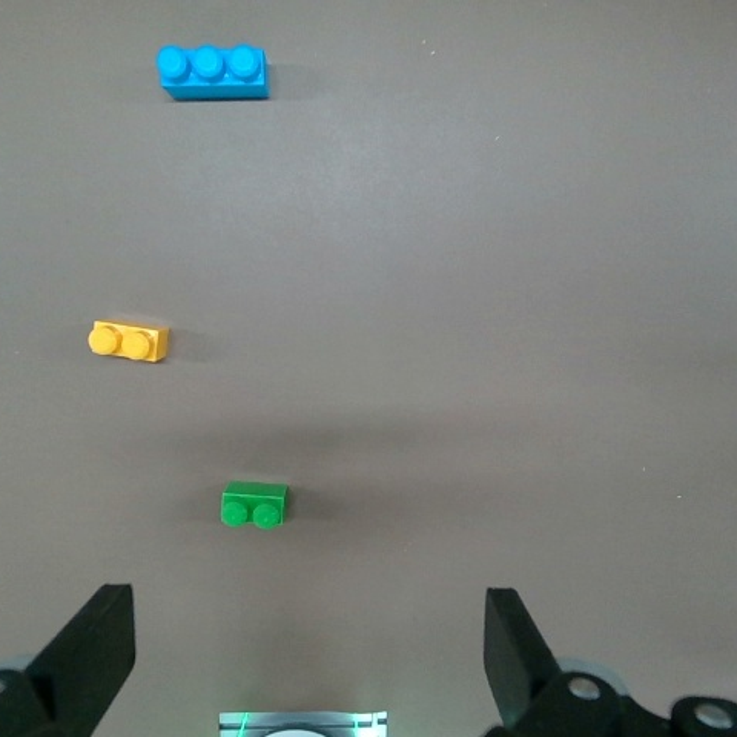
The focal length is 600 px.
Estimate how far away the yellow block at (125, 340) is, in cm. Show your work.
Physical size: about 7.4 cm
Edges: (89, 335), (168, 346)
Size in pixels = sqrt((168 - 89)^2 + (346 - 335)^2) = 80 px
Distance from the camera = focal length * physical size / size in pixels = 600 * 7.4 / 80 = 55.5 cm
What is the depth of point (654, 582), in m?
0.674
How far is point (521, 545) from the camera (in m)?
0.662
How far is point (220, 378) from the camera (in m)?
0.623
